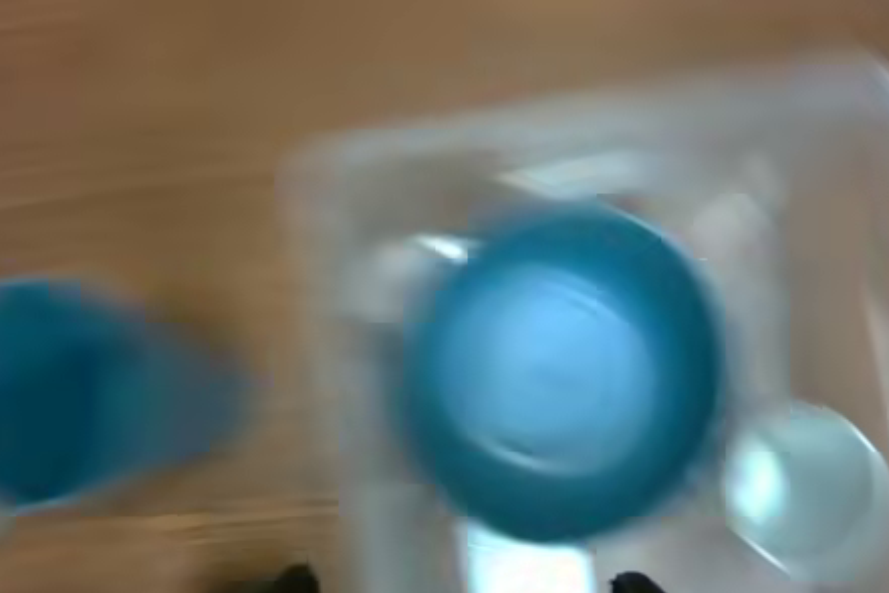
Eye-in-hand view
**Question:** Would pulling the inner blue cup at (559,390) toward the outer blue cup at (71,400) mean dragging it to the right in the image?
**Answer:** No.

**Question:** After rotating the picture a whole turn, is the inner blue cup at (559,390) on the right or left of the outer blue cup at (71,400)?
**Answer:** Right.

